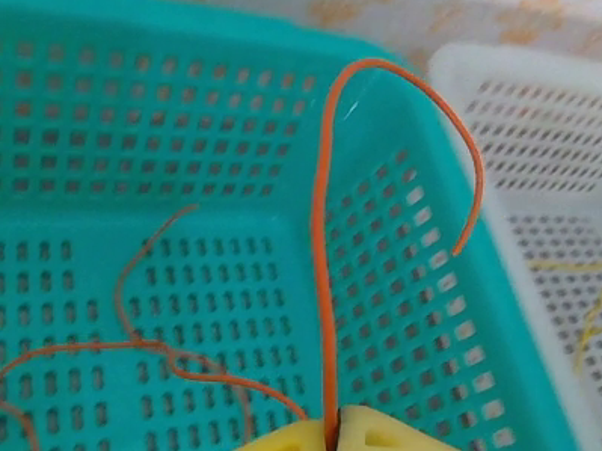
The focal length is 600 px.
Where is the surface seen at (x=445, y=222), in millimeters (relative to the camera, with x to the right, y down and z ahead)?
(60, -1, 244)

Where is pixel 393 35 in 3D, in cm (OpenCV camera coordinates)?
(5.4, -11.1, 34.5)

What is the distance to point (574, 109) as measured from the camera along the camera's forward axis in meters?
0.363

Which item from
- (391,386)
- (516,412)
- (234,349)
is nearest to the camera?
(516,412)

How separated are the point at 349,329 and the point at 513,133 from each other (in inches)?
6.79

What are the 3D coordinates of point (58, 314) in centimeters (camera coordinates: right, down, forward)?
(-10.3, 3.8, 25.9)

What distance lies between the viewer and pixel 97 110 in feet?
0.814

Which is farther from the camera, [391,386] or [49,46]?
[391,386]

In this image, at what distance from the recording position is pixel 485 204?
9.72 inches

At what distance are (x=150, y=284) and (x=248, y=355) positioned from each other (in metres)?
0.057

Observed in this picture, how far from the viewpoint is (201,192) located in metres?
0.301

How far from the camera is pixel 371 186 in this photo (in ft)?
0.923

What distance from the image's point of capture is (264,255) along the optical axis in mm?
315

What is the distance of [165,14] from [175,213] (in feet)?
0.345

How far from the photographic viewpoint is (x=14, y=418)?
0.763 feet

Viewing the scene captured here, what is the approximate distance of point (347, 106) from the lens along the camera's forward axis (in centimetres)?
28.0

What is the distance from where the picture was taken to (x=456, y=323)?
0.771 feet

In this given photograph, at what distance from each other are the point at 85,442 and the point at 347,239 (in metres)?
0.144

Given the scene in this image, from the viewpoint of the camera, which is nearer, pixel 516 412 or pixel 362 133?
pixel 516 412

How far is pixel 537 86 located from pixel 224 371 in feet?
0.774

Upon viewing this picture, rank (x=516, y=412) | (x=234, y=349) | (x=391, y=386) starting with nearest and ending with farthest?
1. (x=516, y=412)
2. (x=391, y=386)
3. (x=234, y=349)

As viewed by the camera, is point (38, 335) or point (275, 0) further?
point (275, 0)

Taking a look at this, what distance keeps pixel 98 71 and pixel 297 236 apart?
13.5cm
